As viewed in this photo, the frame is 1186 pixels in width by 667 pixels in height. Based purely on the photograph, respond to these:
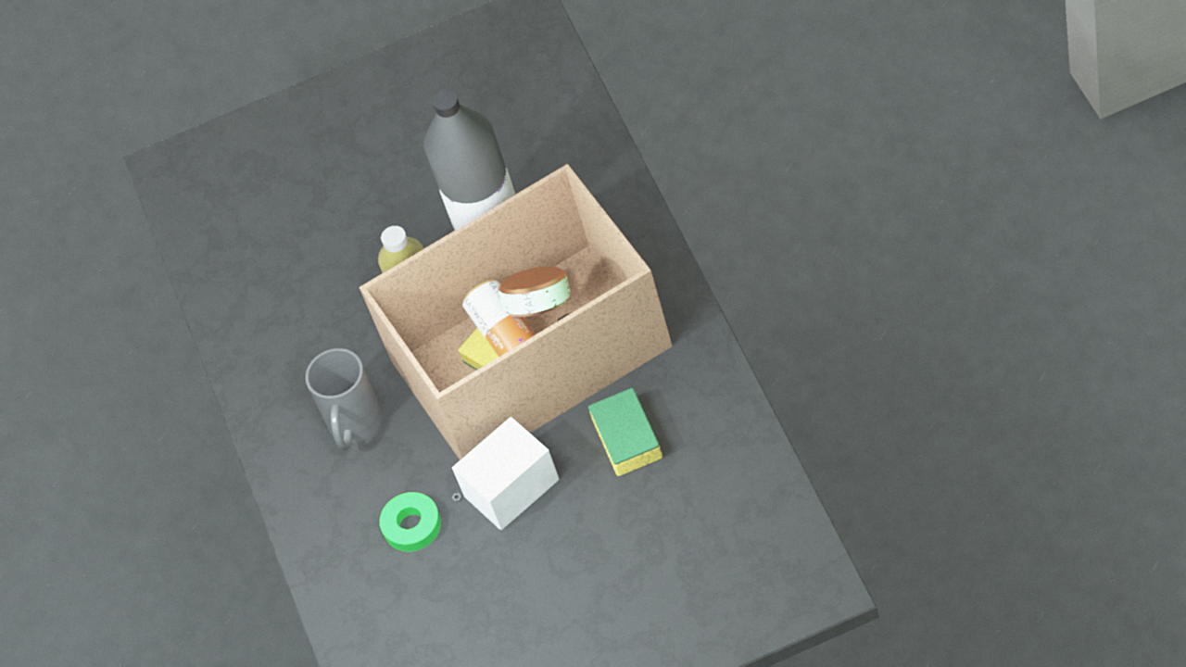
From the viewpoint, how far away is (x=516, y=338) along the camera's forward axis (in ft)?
11.85

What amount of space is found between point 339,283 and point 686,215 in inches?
36.87

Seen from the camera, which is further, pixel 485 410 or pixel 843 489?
pixel 843 489

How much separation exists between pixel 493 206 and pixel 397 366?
238 millimetres

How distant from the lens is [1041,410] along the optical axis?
4.32m

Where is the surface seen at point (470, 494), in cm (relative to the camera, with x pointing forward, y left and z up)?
(357.6, 14.9, -19.5)

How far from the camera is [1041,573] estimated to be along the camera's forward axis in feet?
13.69

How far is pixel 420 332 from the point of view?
3.72 m

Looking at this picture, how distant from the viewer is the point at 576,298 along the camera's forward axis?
373.9 cm

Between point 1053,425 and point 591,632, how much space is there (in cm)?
108.3

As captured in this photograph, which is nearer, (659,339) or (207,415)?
(659,339)

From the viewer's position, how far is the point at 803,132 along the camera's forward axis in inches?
183.73

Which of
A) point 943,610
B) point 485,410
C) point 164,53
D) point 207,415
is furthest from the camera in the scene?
point 164,53

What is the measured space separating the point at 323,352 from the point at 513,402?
0.25m

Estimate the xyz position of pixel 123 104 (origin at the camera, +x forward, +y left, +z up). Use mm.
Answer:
(4946, 788, 385)

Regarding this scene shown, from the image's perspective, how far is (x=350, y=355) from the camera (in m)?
3.63

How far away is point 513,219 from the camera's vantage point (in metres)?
3.66
